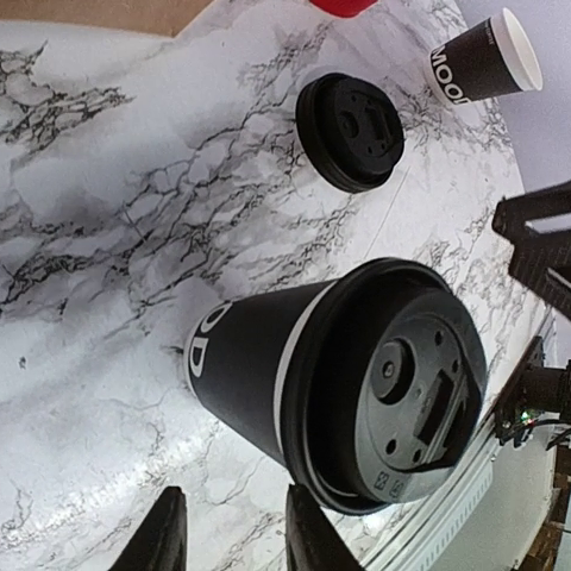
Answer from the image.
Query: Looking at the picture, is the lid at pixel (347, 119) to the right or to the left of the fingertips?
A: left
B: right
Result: B
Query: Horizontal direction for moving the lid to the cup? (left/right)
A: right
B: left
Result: A
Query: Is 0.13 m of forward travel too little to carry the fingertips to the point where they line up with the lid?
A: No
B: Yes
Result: B
